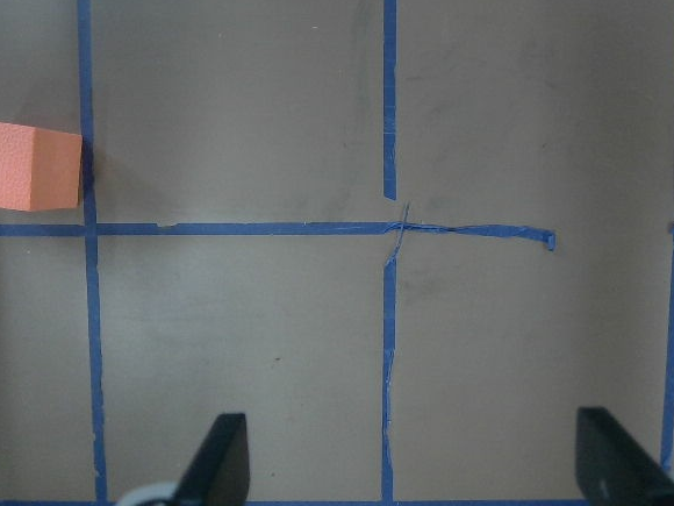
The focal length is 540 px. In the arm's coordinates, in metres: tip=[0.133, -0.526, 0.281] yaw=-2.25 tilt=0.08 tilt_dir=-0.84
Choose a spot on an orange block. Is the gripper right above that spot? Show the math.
Orange block: at (36, 159)
Where the gripper would land: (382, 291)
Gap right in the picture: about -0.238 m
Gap up in the picture: about 0.107 m
Picture right, in the arm's axes = (cos(yaw), sin(yaw)) = (cos(-2.25), sin(-2.25)) = (-0.628, -0.778)
Picture up, in the arm's axes = (-sin(yaw), cos(yaw)) = (0.778, -0.628)
Move = gap right * picture right + gap up * picture up = -0.238 * (-0.628, -0.778) + 0.107 * (0.778, -0.628) = (0.233, 0.118) m
Target = tip + move = (0.133, -0.526) + (0.233, 0.118) = (0.366, -0.408) m
Length of the move = sqrt(0.233^2 + 0.118^2) = 0.261 m
Lined up (within 0.02 m)? 0.261 >= 0.02, so no
